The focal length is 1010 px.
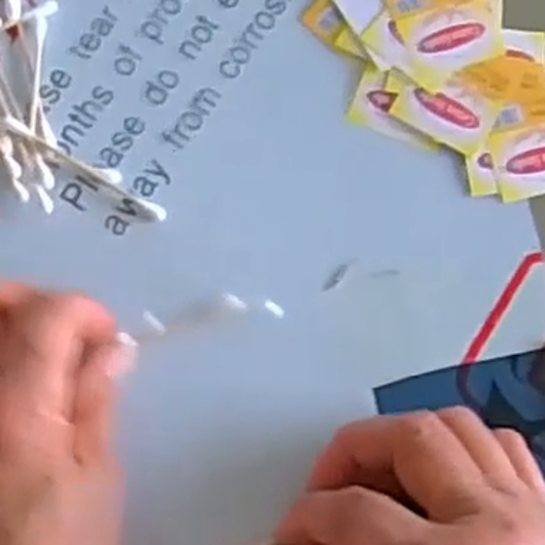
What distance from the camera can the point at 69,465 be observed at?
0.34 m

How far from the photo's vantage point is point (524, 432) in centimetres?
38.3

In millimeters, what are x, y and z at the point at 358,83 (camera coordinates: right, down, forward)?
(35, -78, 409)

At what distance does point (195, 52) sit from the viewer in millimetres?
414

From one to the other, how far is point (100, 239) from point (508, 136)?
169 millimetres

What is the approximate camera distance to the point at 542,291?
39.3 centimetres

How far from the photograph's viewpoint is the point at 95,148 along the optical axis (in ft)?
1.33

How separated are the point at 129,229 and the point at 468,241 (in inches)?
5.30

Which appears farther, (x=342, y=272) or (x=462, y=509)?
(x=342, y=272)

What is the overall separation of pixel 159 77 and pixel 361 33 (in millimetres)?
86

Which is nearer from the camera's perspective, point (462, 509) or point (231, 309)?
point (462, 509)

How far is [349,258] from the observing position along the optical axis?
39.8 centimetres

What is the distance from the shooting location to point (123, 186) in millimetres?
403

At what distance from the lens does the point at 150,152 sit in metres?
0.41

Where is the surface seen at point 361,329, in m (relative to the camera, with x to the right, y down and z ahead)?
(0.034, 0.022, 0.389)

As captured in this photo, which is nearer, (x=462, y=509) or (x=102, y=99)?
(x=462, y=509)

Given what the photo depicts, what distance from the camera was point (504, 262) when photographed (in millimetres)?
396

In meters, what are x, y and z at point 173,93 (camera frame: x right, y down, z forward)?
(-0.041, -0.074, 0.411)

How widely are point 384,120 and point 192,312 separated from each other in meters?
0.11

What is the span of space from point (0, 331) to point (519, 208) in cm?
20.3

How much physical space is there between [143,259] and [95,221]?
0.03m
